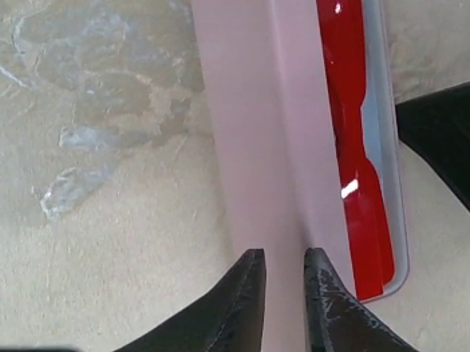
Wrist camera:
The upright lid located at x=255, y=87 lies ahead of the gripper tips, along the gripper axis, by 4.1 centimetres.
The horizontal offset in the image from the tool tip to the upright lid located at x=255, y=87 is 0.9 centimetres left.
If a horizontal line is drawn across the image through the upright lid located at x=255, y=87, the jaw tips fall below it.
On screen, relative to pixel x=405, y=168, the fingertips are lower.
